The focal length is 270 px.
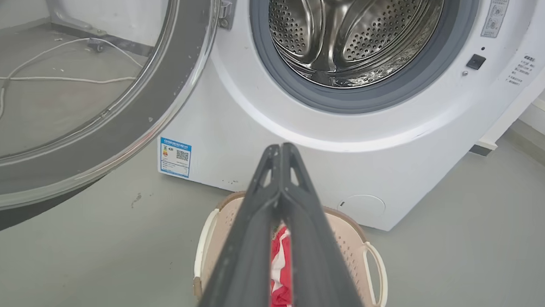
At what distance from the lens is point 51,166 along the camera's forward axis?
263 mm

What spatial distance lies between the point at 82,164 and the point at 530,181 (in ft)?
5.264

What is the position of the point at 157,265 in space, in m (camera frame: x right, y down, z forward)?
(-0.223, 0.217, 0.541)

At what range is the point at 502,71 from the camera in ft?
1.289

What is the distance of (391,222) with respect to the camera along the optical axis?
2.220ft

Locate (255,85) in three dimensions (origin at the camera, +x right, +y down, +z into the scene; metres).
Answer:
(-0.033, -0.126, 0.492)

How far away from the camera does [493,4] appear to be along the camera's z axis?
350 mm

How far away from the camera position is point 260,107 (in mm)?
519

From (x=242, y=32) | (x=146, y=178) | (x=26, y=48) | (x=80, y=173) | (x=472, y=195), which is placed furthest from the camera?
(x=472, y=195)

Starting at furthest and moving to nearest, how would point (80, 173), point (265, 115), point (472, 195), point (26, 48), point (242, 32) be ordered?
1. point (472, 195)
2. point (265, 115)
3. point (242, 32)
4. point (80, 173)
5. point (26, 48)

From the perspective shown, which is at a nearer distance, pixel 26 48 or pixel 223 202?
pixel 26 48

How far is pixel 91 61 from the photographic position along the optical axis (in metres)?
0.264

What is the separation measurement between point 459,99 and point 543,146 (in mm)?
1485

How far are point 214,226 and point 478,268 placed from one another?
74.2cm

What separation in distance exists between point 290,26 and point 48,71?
2.131 feet

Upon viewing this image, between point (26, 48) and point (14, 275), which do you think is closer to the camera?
point (26, 48)

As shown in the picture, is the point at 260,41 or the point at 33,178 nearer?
the point at 33,178

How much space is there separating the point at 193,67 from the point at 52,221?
50.1 centimetres

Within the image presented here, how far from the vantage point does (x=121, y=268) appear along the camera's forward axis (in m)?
0.524

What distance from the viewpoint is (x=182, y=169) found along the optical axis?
639 mm

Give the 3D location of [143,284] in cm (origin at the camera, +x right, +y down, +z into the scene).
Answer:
(-23.6, 24.0, 51.2)

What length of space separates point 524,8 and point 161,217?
2.466ft

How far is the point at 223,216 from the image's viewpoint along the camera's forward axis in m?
0.510
